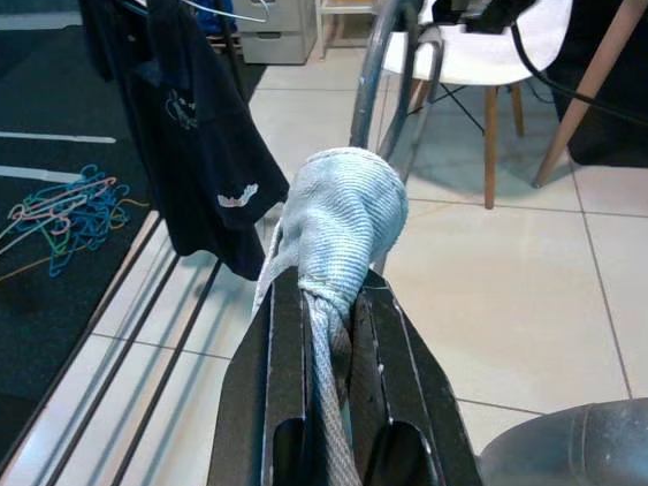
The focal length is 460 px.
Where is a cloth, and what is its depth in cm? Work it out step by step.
Location: (215, 177)
Edge pixels: (129, 124), (231, 79)
Apparent size = √((231 − 129)² + (124 − 79)²) = 111 px
Actual size ≈ 17.6 cm
Depth = focal length × actual size ÷ apparent size = 460 × 17.6 ÷ 111 = 72.9 cm
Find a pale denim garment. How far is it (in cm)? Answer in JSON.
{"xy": [343, 217], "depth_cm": 9.4}
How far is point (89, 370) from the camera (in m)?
1.00
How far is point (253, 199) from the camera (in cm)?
81.4
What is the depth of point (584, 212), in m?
1.20
